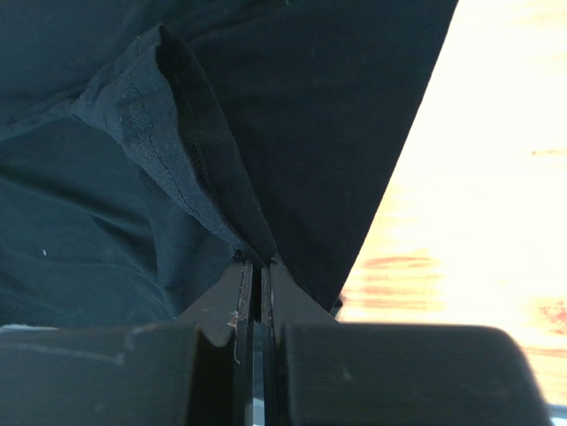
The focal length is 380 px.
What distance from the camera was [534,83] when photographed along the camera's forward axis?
0.219 m

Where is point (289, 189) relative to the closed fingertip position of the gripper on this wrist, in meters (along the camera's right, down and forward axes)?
(0.014, -0.033, 0.121)

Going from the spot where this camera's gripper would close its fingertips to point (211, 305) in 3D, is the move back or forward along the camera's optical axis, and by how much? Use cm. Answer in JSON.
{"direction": "back", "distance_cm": 5.9}

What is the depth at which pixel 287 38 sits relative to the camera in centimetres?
23.1

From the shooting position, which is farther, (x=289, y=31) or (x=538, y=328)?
(x=538, y=328)

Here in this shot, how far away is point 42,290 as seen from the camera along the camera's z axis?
0.465 metres

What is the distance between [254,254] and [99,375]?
0.343 feet

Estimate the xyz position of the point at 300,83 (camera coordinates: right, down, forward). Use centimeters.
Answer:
(1.1, -8.2, 24.3)

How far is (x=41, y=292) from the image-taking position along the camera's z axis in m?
0.469

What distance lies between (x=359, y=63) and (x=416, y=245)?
5.73 inches

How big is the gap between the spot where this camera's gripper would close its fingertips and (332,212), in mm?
134

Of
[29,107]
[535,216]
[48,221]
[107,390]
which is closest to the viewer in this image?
[107,390]

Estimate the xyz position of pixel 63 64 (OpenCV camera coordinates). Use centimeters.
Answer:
(-16.9, -11.4, 27.9)

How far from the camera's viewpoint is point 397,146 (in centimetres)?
25.2

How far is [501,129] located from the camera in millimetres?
238

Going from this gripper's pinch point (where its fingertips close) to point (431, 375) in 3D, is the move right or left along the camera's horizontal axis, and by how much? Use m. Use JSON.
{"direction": "right", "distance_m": 0.022}

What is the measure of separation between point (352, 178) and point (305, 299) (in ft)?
0.596

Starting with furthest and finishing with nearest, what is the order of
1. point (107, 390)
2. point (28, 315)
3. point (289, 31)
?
1. point (28, 315)
2. point (289, 31)
3. point (107, 390)

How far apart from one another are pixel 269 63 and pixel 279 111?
1.21 inches

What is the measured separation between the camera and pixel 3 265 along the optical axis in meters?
0.460

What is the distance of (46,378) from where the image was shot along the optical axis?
3.0 cm

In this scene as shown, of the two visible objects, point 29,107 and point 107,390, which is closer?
point 107,390

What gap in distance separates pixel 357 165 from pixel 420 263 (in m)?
0.104

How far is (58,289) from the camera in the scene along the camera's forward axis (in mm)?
454

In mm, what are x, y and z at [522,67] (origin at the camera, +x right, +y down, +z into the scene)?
(132, -80, 216)

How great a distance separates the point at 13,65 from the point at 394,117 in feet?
0.970
